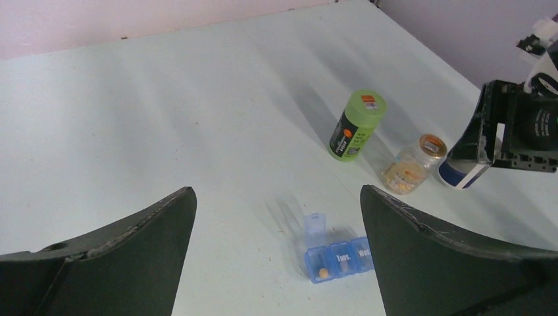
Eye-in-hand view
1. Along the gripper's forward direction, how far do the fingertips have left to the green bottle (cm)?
20.3cm
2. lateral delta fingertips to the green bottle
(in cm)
11.2cm to the right
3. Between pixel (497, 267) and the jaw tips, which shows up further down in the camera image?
pixel (497, 267)
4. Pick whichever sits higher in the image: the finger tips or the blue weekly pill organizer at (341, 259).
the finger tips
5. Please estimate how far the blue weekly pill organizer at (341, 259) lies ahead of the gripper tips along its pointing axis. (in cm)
4.1cm
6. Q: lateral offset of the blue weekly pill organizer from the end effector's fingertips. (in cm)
7.3cm to the right
